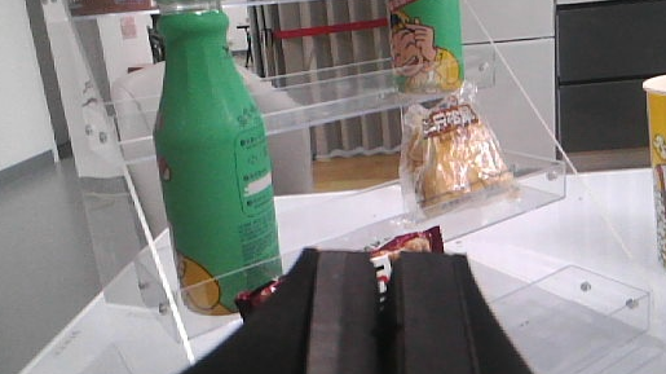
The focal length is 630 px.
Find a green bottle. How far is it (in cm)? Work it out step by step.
Pixel: (210, 135)
Opposite edges: (155, 147), (265, 129)
Size in pixels = sqrt((265 - 155)^2 + (147 - 129)^2) = 111 px
Actual size ≈ 6.4 cm
Distance from the camera = focal length * actual size / size in pixels = 630 * 6.4 / 111 = 36.3 cm
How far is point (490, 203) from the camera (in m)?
0.510
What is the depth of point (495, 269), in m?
0.658
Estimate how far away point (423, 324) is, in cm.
9.1
